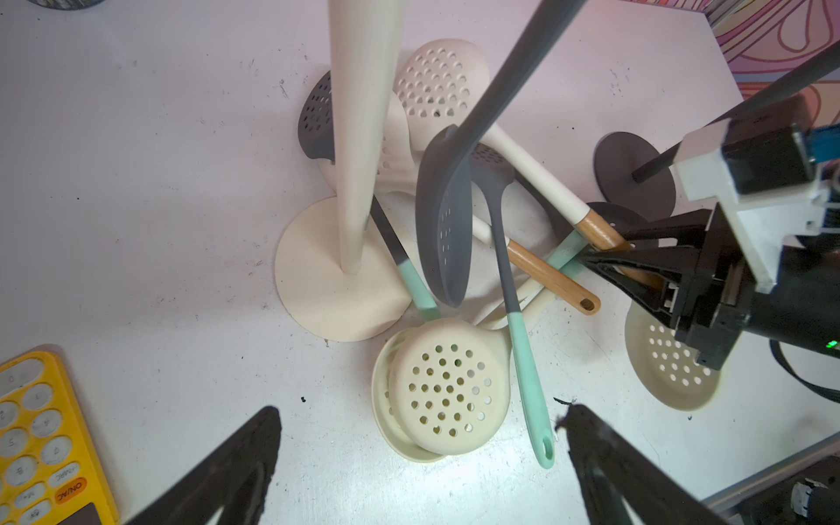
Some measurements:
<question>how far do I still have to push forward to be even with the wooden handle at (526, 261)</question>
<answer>19.3 centimetres.</answer>
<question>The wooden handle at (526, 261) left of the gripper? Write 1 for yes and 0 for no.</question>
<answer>0</answer>
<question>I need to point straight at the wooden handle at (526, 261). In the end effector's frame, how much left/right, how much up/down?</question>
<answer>10.3 centimetres to the right, then 4.5 centimetres down.</answer>
